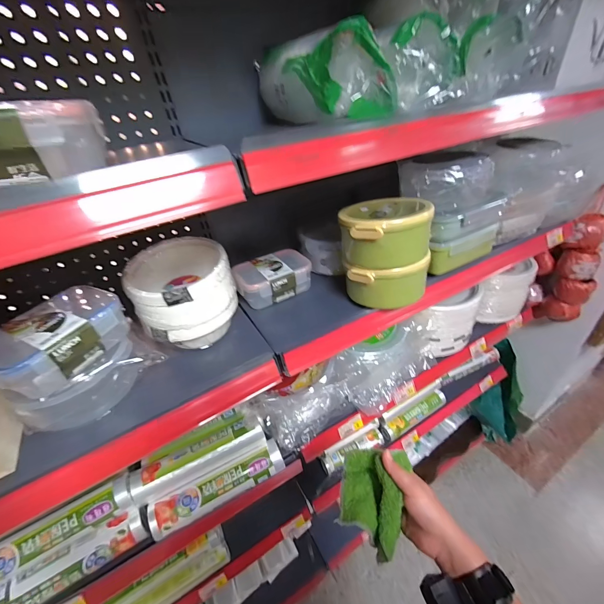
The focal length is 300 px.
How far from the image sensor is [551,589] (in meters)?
0.999

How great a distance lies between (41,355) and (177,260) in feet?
0.757

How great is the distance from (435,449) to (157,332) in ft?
4.107

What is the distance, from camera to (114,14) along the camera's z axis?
42.0 cm

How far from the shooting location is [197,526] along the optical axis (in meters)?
0.744

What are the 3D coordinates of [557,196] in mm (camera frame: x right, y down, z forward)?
(573, -236, 669)

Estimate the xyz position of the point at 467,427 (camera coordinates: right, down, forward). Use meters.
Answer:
(0.722, 0.546, 1.299)

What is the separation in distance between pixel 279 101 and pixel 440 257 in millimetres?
409

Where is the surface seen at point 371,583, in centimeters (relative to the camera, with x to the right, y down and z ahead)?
(24.5, 98.4, 104.3)

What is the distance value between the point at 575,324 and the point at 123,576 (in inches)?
63.64

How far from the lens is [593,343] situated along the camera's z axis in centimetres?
107.9

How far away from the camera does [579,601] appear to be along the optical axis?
0.969 metres

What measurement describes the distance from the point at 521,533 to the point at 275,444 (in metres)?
1.165

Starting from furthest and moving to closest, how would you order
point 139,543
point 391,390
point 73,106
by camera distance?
point 391,390, point 139,543, point 73,106

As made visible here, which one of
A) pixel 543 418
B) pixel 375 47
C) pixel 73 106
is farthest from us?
pixel 543 418

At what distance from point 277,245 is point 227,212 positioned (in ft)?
0.470

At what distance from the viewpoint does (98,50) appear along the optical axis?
0.429 meters

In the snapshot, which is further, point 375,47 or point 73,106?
point 375,47

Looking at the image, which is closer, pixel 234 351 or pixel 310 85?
pixel 310 85

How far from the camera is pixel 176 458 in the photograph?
565mm

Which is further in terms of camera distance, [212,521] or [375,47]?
[212,521]

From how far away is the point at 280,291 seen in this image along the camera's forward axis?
58.1 cm

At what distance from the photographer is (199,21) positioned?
1.572 ft
